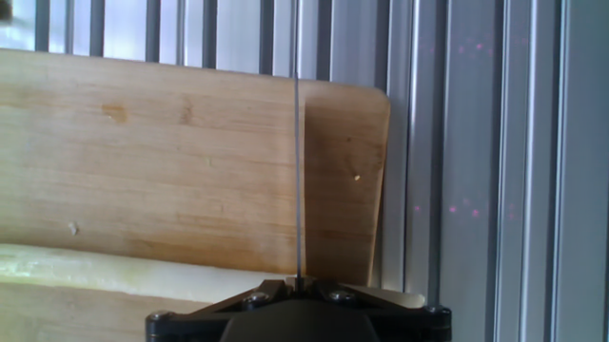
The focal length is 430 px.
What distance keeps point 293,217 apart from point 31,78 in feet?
0.645

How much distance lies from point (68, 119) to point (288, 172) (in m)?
0.150

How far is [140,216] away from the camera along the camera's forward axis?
28.3 cm

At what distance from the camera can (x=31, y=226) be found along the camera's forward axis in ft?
0.938

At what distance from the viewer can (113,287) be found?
0.279 m

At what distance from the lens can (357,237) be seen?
279 mm

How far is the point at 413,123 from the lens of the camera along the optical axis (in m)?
0.291

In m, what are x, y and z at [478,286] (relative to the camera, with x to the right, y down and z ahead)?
(0.114, 0.080, 0.290)

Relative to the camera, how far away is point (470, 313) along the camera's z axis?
0.950 feet

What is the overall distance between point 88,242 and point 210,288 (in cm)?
8.9

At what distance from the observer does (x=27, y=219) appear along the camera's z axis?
0.286 m

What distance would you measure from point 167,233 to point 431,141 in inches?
7.32

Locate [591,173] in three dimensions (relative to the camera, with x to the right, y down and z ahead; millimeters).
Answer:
(188, 4, 286)

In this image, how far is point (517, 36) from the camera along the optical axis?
0.288 meters

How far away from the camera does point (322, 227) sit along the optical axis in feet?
0.916

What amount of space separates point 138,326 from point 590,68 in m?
0.342

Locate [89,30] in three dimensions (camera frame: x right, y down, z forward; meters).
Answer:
(-0.151, -0.095, 0.300)

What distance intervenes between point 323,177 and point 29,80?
0.672 feet
